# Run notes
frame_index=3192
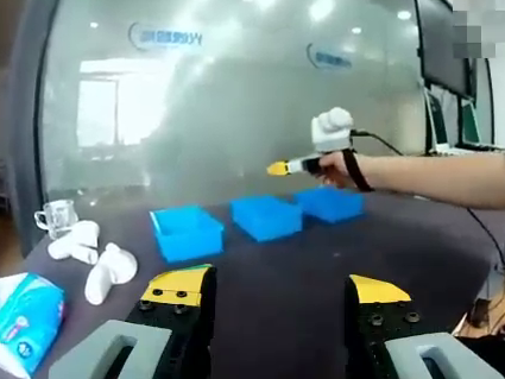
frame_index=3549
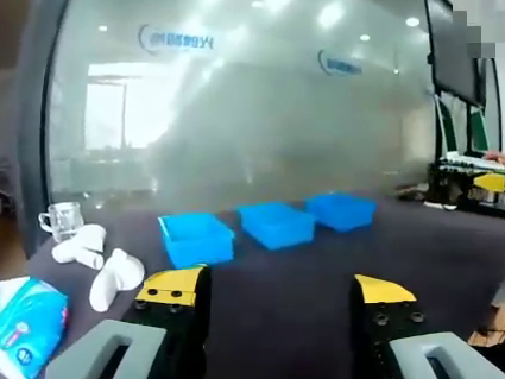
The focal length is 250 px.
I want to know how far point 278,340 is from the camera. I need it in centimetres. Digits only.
24.4

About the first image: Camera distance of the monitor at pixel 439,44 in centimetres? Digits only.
65.2

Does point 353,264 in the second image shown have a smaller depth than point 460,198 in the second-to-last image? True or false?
False

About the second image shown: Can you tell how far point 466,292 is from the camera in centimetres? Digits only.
24.9

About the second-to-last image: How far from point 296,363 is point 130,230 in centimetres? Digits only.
49.7

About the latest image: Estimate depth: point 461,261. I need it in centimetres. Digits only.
33.3

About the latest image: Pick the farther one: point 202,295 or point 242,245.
point 242,245

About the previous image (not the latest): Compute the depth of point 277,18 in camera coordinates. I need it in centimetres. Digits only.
76.4

